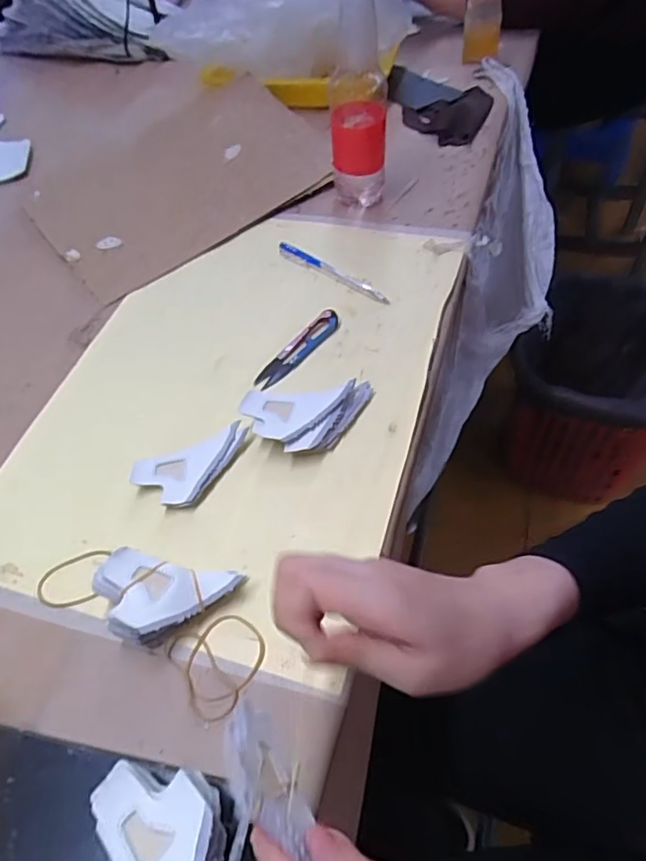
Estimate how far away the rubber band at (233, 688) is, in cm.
36.4
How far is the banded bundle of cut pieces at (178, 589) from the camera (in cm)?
37.7
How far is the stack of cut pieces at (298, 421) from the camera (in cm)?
46.3
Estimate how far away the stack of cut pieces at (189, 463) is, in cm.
45.3
